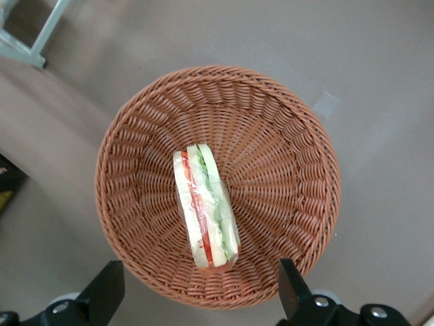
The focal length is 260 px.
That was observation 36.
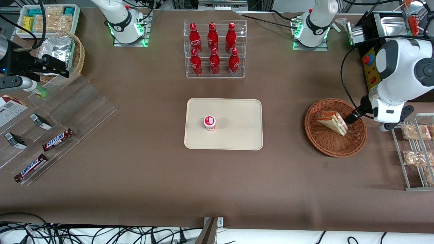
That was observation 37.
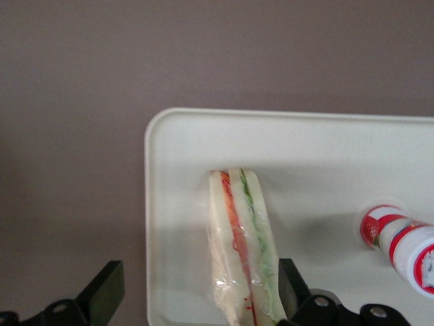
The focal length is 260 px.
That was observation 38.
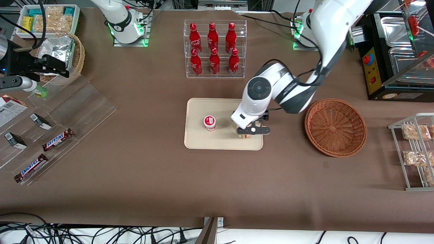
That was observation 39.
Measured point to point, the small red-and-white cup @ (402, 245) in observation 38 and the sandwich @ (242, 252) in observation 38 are 131 mm apart.
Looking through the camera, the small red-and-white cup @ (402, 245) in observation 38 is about 214 mm away.
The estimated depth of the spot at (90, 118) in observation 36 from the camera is 370 mm.
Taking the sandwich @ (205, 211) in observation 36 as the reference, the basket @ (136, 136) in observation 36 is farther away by 63 mm.
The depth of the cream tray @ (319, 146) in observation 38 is 270 mm.
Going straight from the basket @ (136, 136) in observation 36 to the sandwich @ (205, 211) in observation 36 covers 140 mm.
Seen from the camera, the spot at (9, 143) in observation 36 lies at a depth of 384 mm.
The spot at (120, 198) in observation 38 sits 289 mm from the camera.
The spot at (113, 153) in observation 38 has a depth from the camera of 281 mm.
